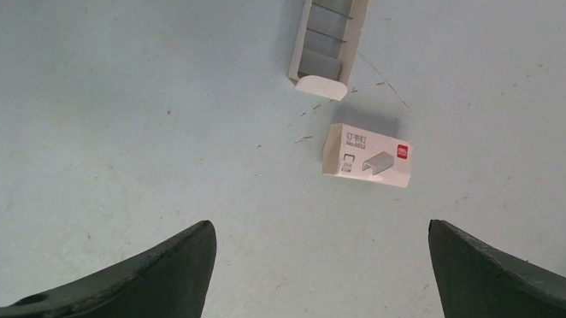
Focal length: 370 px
### What would the small white labelled box at x=369, y=155 measure tip to tip? (Unit: cm) Number only.
5.7

### What is the true 3D distance from the open white tray box at x=328, y=35 to the small white labelled box at x=369, y=155? (Unit: cm) Number only.
7.0

### Confirm or deny: the small white labelled box at x=369, y=155 is wider than 1cm. (Y/N)
Y

